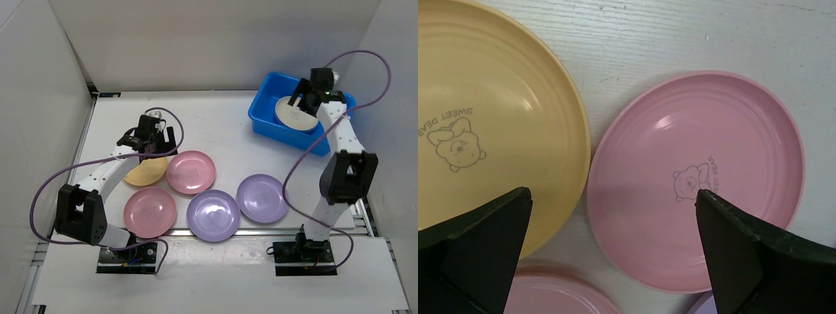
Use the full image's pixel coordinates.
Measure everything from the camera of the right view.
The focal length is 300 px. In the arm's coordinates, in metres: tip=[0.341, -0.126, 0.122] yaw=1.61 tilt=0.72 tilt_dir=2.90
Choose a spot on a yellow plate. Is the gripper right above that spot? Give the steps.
Yellow plate: pixel (468, 120)
Spot straight below the gripper: (591, 161)
Gap right in the image ≈ -0.090 m
Gap up in the image ≈ 0.032 m
Image right, in the arm's axes = (cos(yaw), sin(yaw)) = (cos(1.61), sin(1.61)) = (-0.039, 0.999)
Image up, in the arm's axes = (-sin(yaw), cos(yaw)) = (-0.999, -0.039)
Move = gap right * image right + gap up * image up = -0.090 * (-0.039, 0.999) + 0.032 * (-0.999, -0.039) = (-0.028, -0.091) m
New position = tip + move = (0.341, -0.126) + (-0.028, -0.091) = (0.313, -0.217) m
Distance to move = sqrt((-0.028)^2 + (-0.091)^2) = 0.095 m
Lined up (within 0.02 m)? 0.095 >= 0.02, so no
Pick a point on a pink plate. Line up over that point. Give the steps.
Pink plate: pixel (697, 174)
Spot straight below the gripper: (591, 161)
Gap right in the image ≈ 0.100 m
Gap up in the image ≈ -0.020 m
Image right, in the arm's axes = (cos(yaw), sin(yaw)) = (cos(1.61), sin(1.61)) = (-0.039, 0.999)
Image up, in the arm's axes = (-sin(yaw), cos(yaw)) = (-0.999, -0.039)
Move = gap right * image right + gap up * image up = 0.100 * (-0.039, 0.999) + (-0.020) * (-0.999, -0.039) = (0.016, 0.101) m
New position = tip + move = (0.341, -0.126) + (0.016, 0.101) = (0.357, -0.025) m
Distance to move = sqrt(0.016^2 + 0.101^2) = 0.102 m
Lined up before moving (within 0.02 m)? 0.102 >= 0.02, so no
